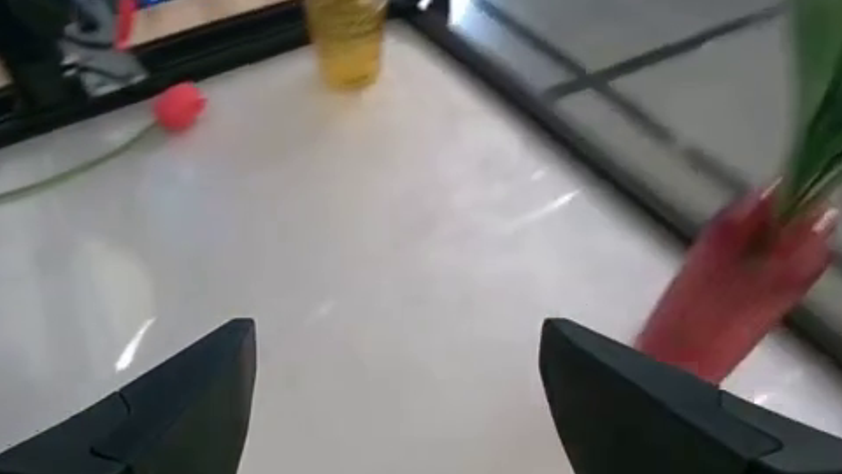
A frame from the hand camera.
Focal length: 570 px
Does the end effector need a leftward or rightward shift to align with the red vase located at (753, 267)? right
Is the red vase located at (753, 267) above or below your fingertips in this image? above
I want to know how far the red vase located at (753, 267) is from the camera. 236 millimeters
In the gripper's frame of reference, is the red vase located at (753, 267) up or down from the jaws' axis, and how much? 34 millimeters down
